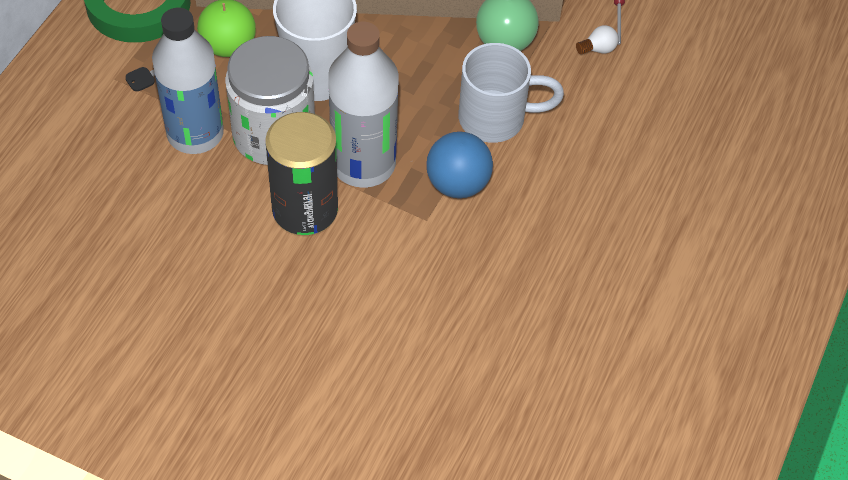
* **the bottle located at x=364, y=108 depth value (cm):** 139
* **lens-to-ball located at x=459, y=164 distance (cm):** 145
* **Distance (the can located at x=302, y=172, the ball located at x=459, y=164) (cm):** 16
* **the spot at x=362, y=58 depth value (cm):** 136
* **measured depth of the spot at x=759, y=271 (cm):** 146
